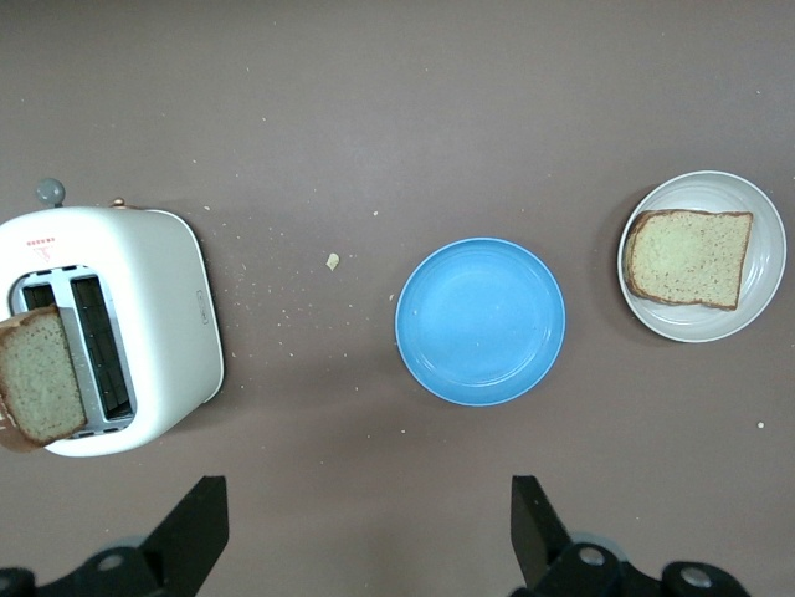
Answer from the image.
In the picture, would the toaster at (119, 268) be moved right or left to get to the blue plate at (481, 311)?
Right
Would the gripper's fingertips be past the toaster at (119, 268) after a 400 millimetres push forward?
Yes
